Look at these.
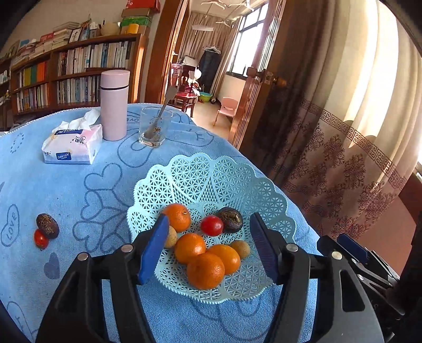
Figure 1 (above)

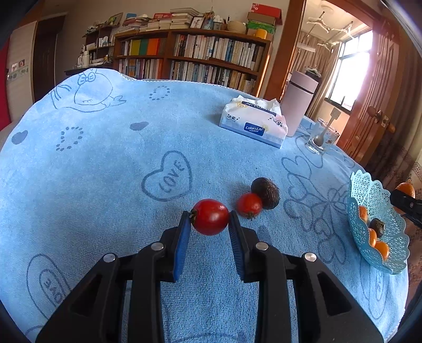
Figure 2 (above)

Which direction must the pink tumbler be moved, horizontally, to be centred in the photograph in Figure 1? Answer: right
